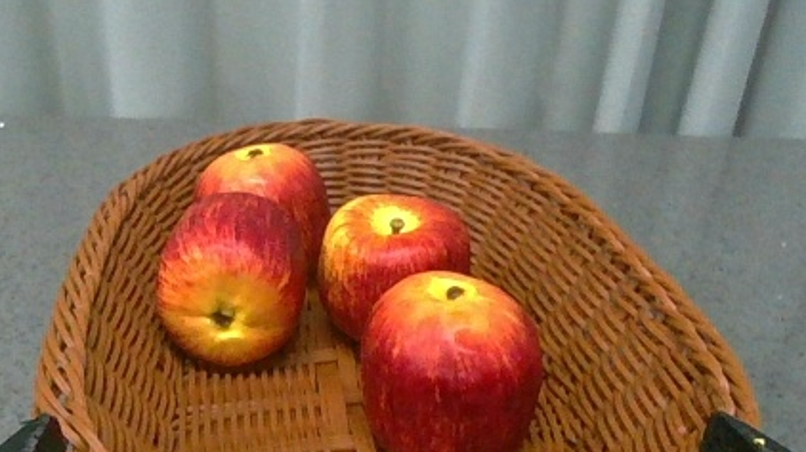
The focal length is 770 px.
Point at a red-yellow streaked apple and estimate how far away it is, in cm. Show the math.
Position in the image: (384, 237)
Endpoints: (319, 291), (452, 210)
Size in the image = sqrt((452 - 319)^2 + (291 - 210)^2) = 156 px
Actual size ≈ 7.1 cm
Depth = focal length * actual size / size in the image = 770 * 7.1 / 156 = 35.0 cm
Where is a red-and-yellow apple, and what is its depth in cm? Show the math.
Position in the image: (451, 359)
Endpoints: (361, 373), (543, 373)
Size in the image = 543 - 361 = 182 px
Actual size ≈ 6.5 cm
Depth = focal length * actual size / size in the image = 770 * 6.5 / 182 = 27.5 cm
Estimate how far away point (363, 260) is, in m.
0.328
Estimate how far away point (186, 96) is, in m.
0.688
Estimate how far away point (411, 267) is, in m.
0.322
